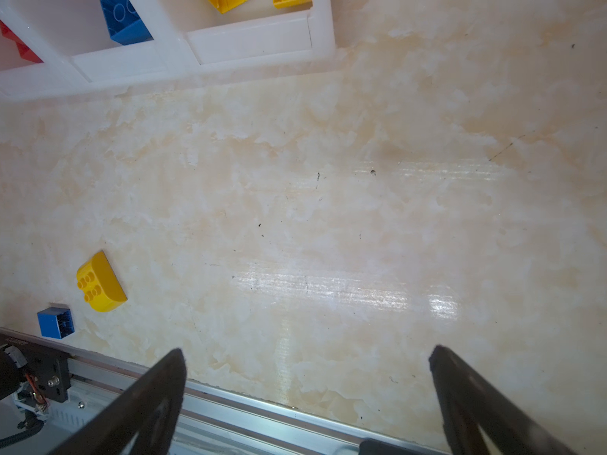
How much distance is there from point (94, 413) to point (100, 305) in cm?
18.1

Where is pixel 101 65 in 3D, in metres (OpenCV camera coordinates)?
(-0.172, -0.130, 0.215)

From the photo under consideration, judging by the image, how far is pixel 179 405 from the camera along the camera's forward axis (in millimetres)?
95

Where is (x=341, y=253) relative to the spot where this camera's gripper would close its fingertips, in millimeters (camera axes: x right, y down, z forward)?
(33, -26, 127)

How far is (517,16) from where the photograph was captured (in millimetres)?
158

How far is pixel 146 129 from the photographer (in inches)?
10.35

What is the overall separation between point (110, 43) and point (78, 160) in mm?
131

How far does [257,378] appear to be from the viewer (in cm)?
27.5

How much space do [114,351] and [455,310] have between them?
398mm

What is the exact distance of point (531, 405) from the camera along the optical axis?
0.648 ft

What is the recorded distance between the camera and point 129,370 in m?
0.337

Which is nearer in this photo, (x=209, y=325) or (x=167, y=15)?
(x=167, y=15)

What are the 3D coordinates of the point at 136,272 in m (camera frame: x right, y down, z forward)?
(-0.193, 0.048, 0.302)

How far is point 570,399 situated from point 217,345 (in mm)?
305

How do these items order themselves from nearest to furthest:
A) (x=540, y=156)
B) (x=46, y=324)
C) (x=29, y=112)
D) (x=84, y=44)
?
(x=540, y=156) → (x=84, y=44) → (x=29, y=112) → (x=46, y=324)

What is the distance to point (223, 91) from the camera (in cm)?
23.0

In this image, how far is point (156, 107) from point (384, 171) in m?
0.230

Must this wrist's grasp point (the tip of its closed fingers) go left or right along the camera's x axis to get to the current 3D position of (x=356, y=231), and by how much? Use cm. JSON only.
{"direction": "right", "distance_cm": 4.4}

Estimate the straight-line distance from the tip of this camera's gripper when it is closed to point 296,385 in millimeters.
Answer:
194

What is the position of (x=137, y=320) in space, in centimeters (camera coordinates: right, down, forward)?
(-19.9, 10.5, 31.5)

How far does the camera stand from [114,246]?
306 millimetres

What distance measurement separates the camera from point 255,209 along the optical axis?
9.49 inches

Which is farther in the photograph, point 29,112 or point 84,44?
point 29,112

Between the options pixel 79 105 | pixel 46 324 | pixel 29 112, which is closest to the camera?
pixel 79 105

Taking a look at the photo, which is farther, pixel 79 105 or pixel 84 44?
pixel 79 105

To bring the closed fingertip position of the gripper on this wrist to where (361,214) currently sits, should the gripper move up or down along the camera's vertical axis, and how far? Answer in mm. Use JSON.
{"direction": "up", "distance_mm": 57}

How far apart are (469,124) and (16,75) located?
406 mm
